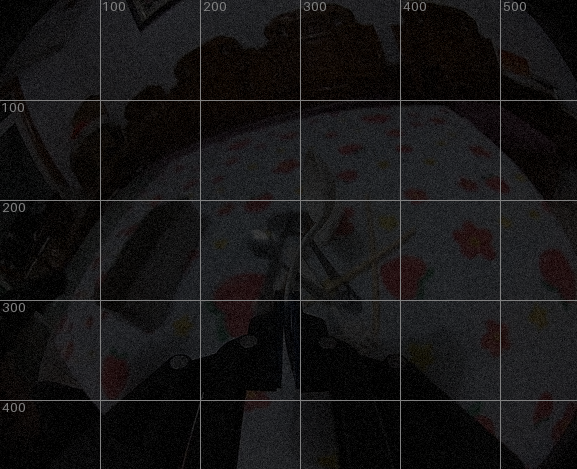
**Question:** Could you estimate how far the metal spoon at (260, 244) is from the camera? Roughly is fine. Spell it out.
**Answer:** Two hundred sixty-one millimetres.

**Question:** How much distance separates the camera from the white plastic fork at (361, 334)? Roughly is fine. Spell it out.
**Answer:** One hundred sixty-one millimetres.

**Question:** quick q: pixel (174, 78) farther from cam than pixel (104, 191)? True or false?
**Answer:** False.

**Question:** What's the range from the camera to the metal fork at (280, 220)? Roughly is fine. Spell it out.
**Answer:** Two hundred eighty-eight millimetres.

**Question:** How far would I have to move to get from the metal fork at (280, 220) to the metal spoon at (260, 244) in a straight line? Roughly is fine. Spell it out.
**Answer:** Forty-five millimetres.

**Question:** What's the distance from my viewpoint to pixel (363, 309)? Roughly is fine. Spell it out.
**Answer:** One hundred seventy-eight millimetres.

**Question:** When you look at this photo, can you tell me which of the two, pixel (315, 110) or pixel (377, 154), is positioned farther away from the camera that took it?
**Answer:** Pixel (315, 110).

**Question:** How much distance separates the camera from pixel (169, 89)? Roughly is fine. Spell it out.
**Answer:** One thousand two hundred thirty millimetres.

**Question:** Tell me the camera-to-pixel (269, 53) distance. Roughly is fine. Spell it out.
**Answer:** Nine hundred seventy-eight millimetres.

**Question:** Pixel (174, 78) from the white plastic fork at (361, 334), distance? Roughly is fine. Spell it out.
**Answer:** One thousand eight hundred twenty millimetres.

